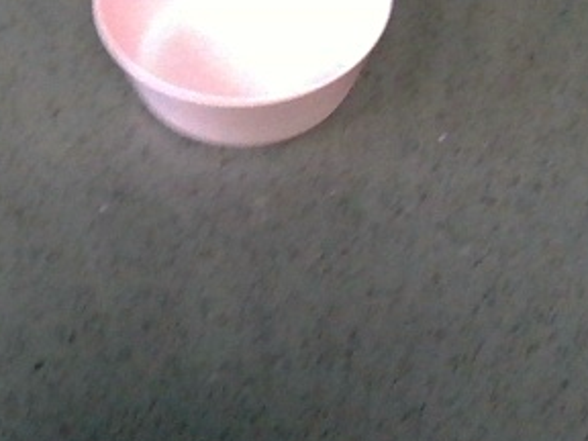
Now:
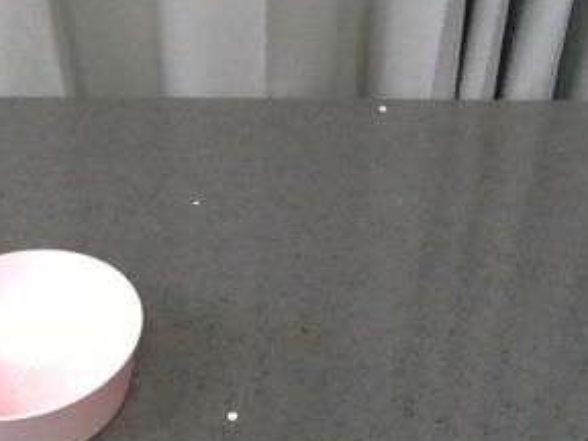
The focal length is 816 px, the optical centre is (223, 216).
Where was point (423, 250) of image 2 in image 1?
out of view
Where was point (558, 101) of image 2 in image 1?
out of view
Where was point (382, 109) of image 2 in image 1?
out of view
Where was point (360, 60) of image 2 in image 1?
out of view
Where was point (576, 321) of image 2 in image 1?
out of view
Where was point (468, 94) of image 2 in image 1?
out of view
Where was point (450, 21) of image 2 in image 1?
out of view
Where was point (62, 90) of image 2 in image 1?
out of view
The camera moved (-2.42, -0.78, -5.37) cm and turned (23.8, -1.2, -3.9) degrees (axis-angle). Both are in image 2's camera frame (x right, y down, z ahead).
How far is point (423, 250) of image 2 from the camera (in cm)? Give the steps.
In image 1: out of view, so can't triangulate
Estimated depth ≈ 52.8 cm
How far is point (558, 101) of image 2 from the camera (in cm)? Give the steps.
In image 1: out of view, so can't triangulate
Estimated depth ≈ 72.6 cm
